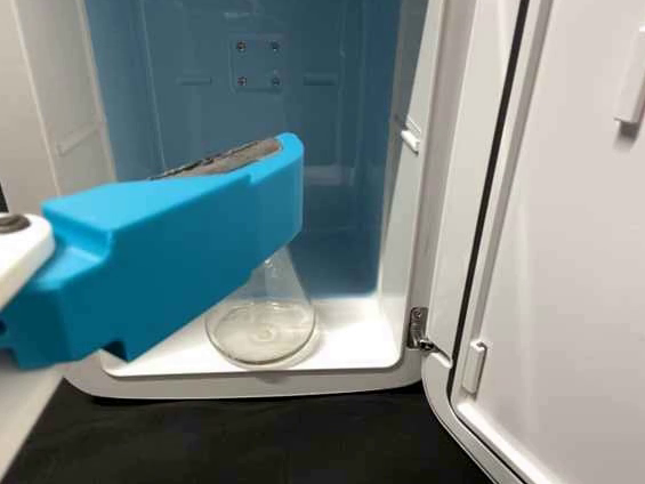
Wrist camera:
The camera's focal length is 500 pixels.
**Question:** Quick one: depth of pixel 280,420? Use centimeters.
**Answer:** 35.3 cm

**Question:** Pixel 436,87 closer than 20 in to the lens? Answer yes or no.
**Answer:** yes

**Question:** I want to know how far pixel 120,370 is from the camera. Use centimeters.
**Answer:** 35.1 cm

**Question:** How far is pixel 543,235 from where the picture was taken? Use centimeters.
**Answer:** 24.3 cm

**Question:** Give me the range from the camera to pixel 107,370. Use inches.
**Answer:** 13.7 in

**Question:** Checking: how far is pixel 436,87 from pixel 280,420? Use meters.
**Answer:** 0.243 m

